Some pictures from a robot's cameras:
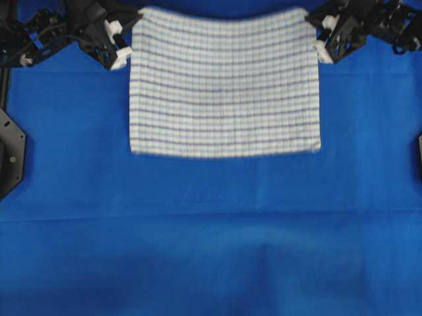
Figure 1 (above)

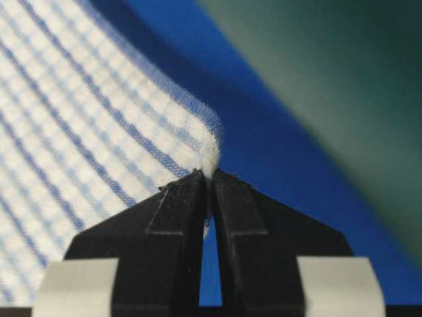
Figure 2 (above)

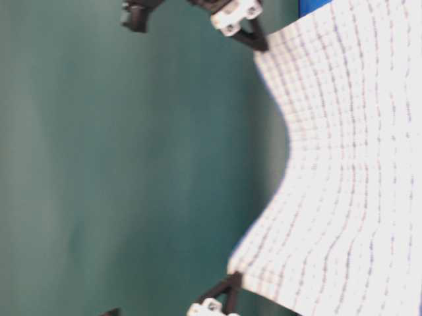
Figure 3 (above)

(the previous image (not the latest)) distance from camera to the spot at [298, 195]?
about 0.229 metres
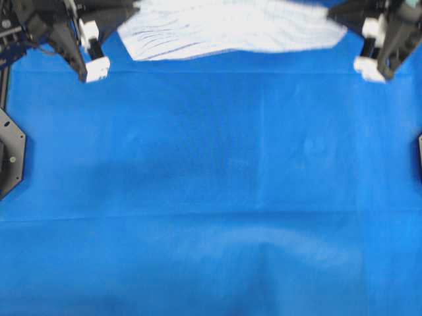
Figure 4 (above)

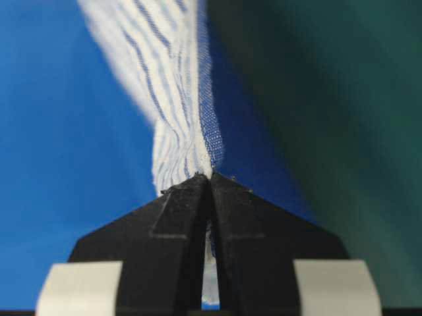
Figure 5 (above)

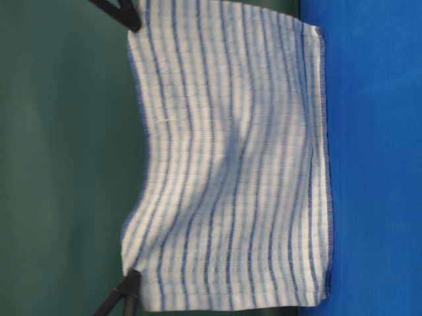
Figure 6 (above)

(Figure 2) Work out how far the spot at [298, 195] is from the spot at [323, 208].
about 0.015 metres
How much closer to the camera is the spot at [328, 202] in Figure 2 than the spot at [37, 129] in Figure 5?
0.043 metres
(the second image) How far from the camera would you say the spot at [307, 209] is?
about 0.228 metres
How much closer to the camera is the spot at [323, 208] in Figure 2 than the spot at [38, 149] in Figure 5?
0.045 metres
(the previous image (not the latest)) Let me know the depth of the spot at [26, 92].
about 0.267 metres
